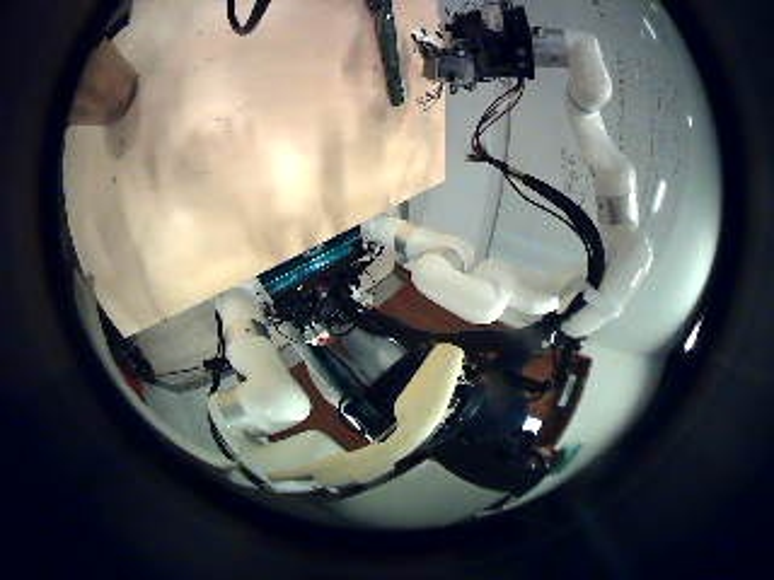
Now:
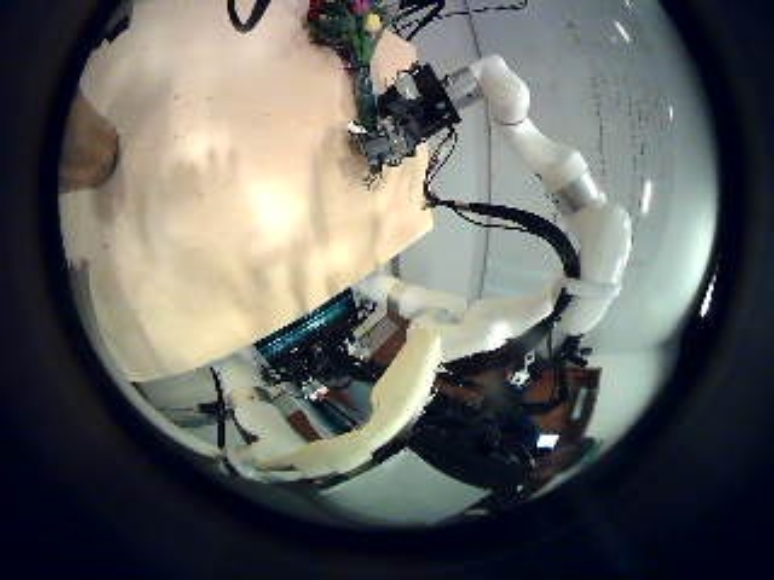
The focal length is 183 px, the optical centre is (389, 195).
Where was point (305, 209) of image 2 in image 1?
[321, 137]
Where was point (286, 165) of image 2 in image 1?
[304, 92]
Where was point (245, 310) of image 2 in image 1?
[252, 237]
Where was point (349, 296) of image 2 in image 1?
[358, 235]
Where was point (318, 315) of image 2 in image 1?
[324, 253]
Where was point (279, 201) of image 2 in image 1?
[295, 126]
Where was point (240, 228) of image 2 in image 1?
[254, 150]
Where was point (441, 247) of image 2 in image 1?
[451, 207]
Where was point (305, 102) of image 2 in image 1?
[326, 35]
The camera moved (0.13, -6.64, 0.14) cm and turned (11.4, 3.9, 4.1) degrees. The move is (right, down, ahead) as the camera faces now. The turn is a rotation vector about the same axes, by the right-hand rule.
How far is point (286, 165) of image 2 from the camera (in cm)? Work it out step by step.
Match in image 1: (304, 92)
Lens distortion: too large to triangulate
Depth ≈ 32.2 cm
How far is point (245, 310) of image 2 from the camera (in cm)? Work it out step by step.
Match in image 1: (252, 237)
Lens distortion: too large to triangulate
Depth ≈ 25.6 cm
